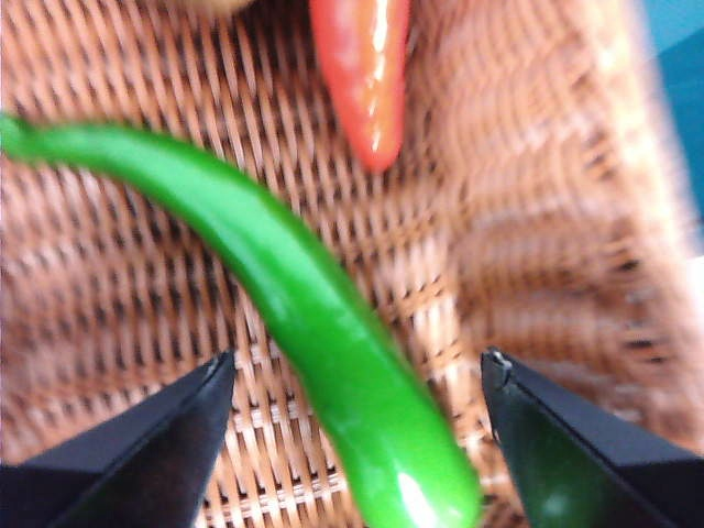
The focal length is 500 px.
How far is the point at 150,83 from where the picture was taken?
0.149 metres

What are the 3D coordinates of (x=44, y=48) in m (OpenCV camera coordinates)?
(-0.092, -0.063, 0.146)

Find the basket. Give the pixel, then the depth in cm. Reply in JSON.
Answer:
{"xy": [528, 220], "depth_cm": 13.1}

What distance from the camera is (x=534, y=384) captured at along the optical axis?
8.8cm

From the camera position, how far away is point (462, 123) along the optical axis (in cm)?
14.4

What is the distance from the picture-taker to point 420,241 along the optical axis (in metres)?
0.154

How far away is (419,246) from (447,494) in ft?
0.229

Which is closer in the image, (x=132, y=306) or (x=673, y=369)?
(x=673, y=369)

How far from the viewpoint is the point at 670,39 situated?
0.581ft

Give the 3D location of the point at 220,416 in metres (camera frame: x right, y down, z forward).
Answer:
(-0.027, 0.029, 0.097)

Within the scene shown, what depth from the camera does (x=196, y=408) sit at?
0.087 metres

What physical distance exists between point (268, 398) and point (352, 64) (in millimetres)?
88

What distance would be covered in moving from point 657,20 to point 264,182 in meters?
0.149

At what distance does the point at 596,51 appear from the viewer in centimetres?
11.1

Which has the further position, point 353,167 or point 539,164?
point 353,167

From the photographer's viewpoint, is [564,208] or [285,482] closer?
[564,208]

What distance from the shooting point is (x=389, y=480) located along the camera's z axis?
0.117 metres

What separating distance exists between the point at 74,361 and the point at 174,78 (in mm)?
87
